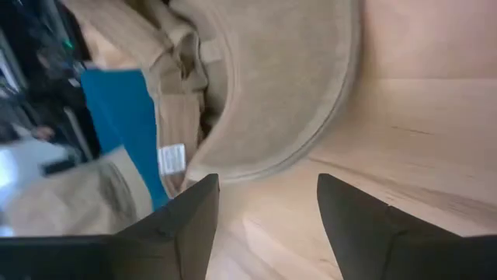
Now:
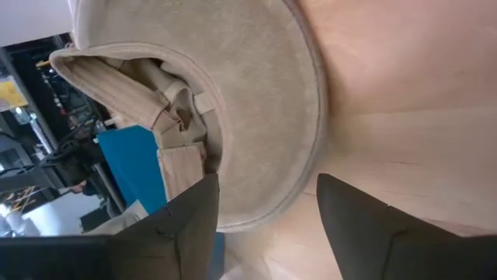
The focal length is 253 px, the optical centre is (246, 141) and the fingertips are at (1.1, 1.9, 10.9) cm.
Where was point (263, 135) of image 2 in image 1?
[277, 89]
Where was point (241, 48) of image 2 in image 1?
out of view
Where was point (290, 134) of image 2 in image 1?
[309, 91]
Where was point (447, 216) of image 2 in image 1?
[450, 188]
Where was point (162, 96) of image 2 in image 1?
[166, 37]
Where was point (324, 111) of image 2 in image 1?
[352, 71]
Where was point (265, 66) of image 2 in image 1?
[296, 14]
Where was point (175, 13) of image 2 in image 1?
out of view
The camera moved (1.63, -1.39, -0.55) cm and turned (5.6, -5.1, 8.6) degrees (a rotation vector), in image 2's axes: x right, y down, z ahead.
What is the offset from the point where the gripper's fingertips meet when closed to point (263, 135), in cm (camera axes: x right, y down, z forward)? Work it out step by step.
Same point in image 1: (277, 89)
Lens distortion: small
Corrected for the turn = (277, 89) rotated by (-5.6, 5.1, -8.6) degrees = (293, 108)
Shift in x = 293 - 263 = 30 px
Pixels from centre = 293 - 246 = 47 px
Depth = (focal length * move right - pixels from centre * move ahead) / shift = (253 * 1.63 - 47 * (-0.55)) / 30 = (412.39 - (-25.85)) / 30 = 438.24 / 30 = 14.6 cm
Right of the camera = (x - centre x) * depth / focal length = (263 - 246) * 14.6 / 253 = 1.0 cm
Down from the camera = (y - centre y) * depth / focal length = (135 - 141) * 14.6 / 253 = -0.3 cm
Offset = (right, down, depth) - fingertips = (1.0, -0.3, 14.6) - (1.1, 1.9, 10.9) = (-0.1, -2.2, 3.7) cm
Is that point where the fingertips would close? no
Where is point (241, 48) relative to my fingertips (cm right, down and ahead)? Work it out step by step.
Same point in image 1: out of view, so can't triangulate
Depth: about 12.9 cm
Right of the camera = (x - centre x) * depth / focal length = (241 - 246) * 12.9 / 253 = -0.3 cm
Down from the camera = (y - centre y) * depth / focal length = (48 - 141) * 12.9 / 253 = -4.7 cm
Offset = (right, down, depth) - fingertips = (-0.3, -4.7, 12.9) - (1.1, 1.9, 10.9) = (-1.4, -6.6, 2.0) cm
Is that point where the fingertips would close? no
